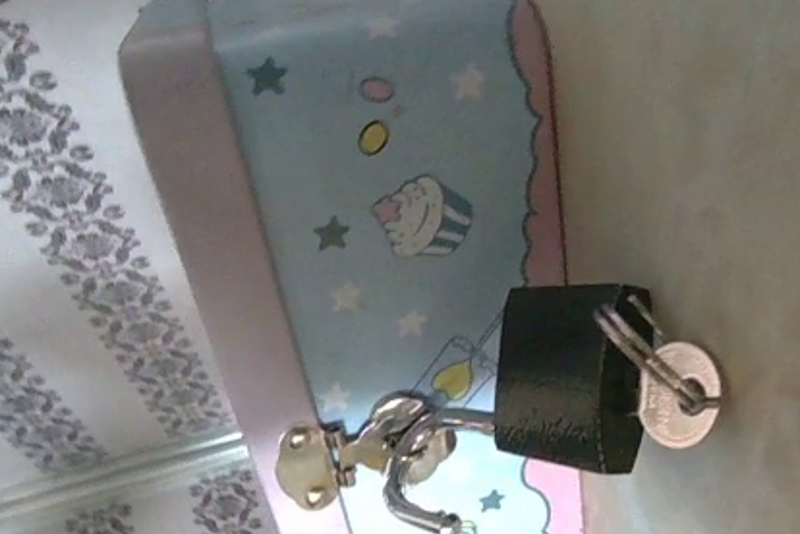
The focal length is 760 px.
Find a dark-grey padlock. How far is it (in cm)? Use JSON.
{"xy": [565, 385], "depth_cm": 13.1}
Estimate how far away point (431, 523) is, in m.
0.175
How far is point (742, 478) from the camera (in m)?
0.115
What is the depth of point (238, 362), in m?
0.149
